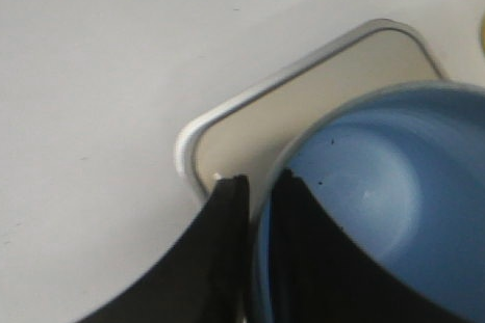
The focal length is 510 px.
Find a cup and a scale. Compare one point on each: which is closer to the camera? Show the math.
Cup: at (426, 213), depth ~ 18.3 cm
Scale: at (321, 93), depth ~ 25.6 cm
Comparison: 18.3 < 25.6
Closer to the camera: cup
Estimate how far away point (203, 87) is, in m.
0.288
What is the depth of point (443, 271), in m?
0.174
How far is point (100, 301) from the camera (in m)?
0.264
